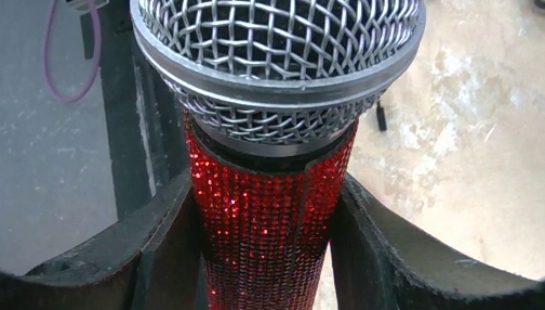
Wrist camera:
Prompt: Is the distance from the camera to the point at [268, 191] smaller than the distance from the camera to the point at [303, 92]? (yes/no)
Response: No.

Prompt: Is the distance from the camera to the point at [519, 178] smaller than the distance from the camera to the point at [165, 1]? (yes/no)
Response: No.

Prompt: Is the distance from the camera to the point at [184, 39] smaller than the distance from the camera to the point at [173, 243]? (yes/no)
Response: Yes.

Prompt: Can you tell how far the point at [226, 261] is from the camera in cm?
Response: 7.8 cm.

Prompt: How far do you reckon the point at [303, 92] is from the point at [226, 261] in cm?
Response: 3.0 cm.

